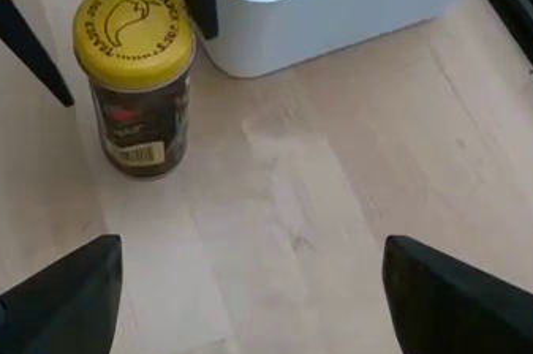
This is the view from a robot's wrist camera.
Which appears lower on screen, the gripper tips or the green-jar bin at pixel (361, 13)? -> The gripper tips.
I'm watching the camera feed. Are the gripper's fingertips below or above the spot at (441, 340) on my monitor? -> Above.
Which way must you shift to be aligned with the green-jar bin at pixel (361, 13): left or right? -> Right.
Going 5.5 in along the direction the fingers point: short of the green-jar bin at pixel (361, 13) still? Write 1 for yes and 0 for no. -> 1
